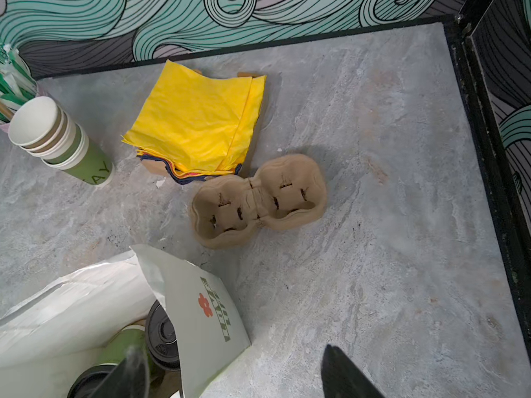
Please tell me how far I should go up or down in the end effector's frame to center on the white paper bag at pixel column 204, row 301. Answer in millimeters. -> In the end effector's frame, the vertical correction needed to align with the white paper bag at pixel column 204, row 301 is 126 mm down.
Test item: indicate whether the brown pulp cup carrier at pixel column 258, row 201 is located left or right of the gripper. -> The brown pulp cup carrier at pixel column 258, row 201 lies to the gripper's right.
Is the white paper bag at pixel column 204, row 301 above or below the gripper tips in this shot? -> In the shot, the white paper bag at pixel column 204, row 301 is above the gripper tips.
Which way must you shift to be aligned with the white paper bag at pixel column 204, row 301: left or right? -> Horizontally, the white paper bag at pixel column 204, row 301 is offset from the gripper to the left.
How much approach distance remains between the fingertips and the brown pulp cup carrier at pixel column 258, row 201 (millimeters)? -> Counting only the direction the gripper points, the brown pulp cup carrier at pixel column 258, row 201 is ahead of the jaw tips by 321 mm.
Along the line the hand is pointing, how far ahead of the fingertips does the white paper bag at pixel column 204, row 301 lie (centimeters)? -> The along-axis distance from the fingertips to the white paper bag at pixel column 204, row 301 works out to 15.7 cm.
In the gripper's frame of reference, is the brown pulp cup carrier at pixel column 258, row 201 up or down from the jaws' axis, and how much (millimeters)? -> The up/down move of the end effector in its own frame that lines it up with the brown pulp cup carrier at pixel column 258, row 201 is 87 mm down.
